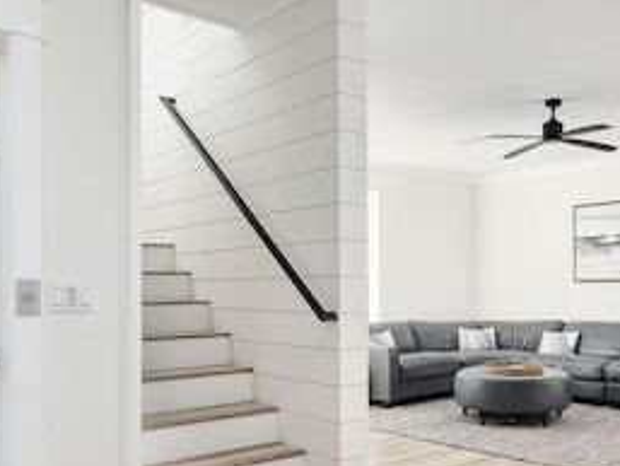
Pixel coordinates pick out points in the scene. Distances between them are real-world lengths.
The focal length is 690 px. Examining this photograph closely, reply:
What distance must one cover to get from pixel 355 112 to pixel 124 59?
3.80 feet

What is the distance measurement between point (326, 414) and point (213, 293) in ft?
4.22

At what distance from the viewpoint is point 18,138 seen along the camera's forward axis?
2.52 meters

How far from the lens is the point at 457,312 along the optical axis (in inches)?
353

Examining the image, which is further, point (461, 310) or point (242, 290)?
point (461, 310)

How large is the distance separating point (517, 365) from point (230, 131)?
3421mm

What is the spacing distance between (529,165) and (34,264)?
696 cm

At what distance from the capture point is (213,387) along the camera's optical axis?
3716 mm

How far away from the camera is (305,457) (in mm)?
3428

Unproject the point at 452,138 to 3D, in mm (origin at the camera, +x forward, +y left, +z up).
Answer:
(7109, -1498, 950)

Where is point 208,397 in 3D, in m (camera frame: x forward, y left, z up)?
(3.71, 0.54, -0.90)

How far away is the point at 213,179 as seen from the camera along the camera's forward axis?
431cm

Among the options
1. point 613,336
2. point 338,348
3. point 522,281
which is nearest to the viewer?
point 338,348

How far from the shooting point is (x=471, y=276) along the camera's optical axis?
30.1 feet

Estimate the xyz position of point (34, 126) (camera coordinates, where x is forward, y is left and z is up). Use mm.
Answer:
(2551, 951, 358)

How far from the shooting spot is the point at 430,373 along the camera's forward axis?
7086mm

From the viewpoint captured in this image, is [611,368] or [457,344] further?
[457,344]

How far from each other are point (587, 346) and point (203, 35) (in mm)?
5453

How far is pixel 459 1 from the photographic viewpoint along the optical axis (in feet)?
12.6

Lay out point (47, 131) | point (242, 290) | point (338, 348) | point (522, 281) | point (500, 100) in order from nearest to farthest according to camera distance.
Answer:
point (47, 131)
point (338, 348)
point (242, 290)
point (500, 100)
point (522, 281)

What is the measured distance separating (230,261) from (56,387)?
1704 millimetres

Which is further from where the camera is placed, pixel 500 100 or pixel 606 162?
pixel 606 162

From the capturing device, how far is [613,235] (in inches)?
303
